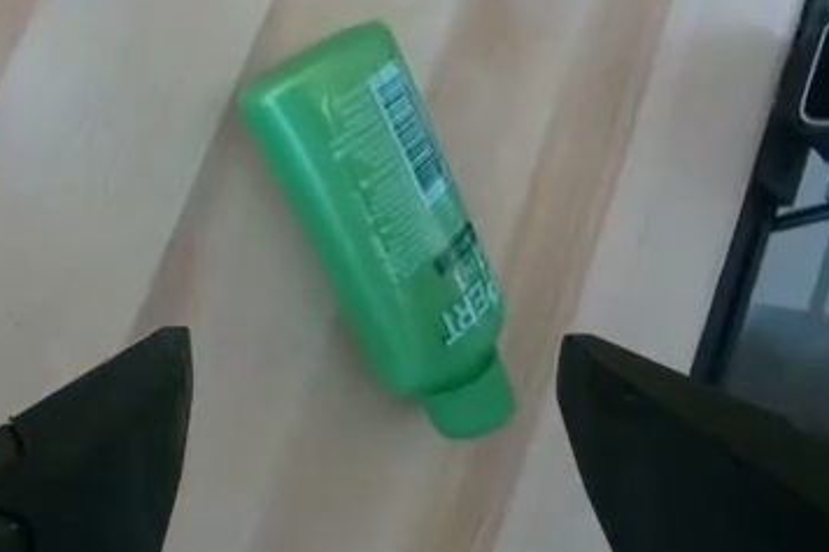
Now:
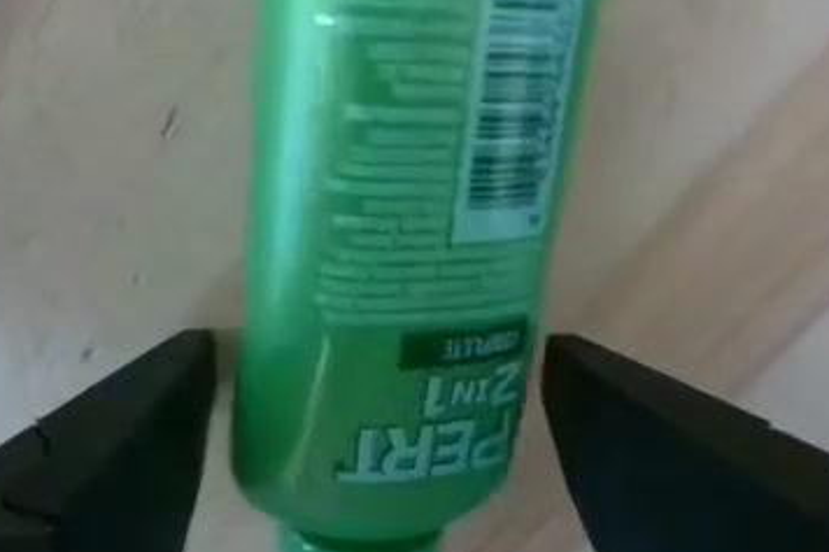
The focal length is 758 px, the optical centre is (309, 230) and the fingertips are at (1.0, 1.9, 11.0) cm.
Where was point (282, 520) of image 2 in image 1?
[423, 393]
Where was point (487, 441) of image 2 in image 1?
[489, 285]
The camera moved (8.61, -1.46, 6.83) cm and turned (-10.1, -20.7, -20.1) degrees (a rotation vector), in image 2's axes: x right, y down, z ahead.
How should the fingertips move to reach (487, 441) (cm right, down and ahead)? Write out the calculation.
In image 1: (489, 285)
Lens distortion: small
Corrected for the turn = (489, 285) rotated by (10.1, 20.7, 20.1) degrees = (801, 272)
Shift in x = 801 − 487 = 314 px
Pixels from centre = 801 − 309 = 492 px
Depth = (focal length × move right − pixels from centre × move ahead) / shift = (758 × 8.61 − 492 × 6.83) / 314 = (6526.38 − 3360.36) / 314 = 3166.02 / 314 = 10.1 cm
Right of the camera = (x − centre x) × depth / focal length = (487 − 309) × 10.1 / 758 = 2.4 cm
Down from the camera = (y − centre y) × depth / focal length = (441 − 230) × 10.1 / 758 = 2.8 cm
Offset = (right, down, depth) − fingertips = (2.4, 2.8, 10.1) − (1.0, 1.9, 11.0) = (1.4, 0.9, -0.9) cm
If I closed now, would that point be between the fingertips? yes
